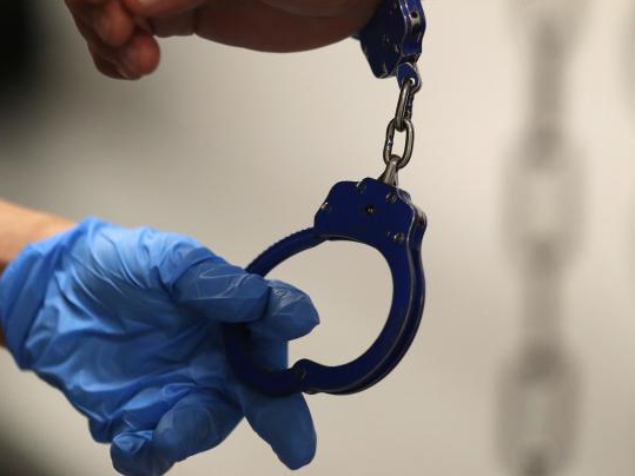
1. In this image, is the blue nitrile glove narrower than 60 mm? Reply YES or NO.
NO.
2. How far off is the blue nitrile glove from whoever took this picture?
The camera is 632 mm from the blue nitrile glove.
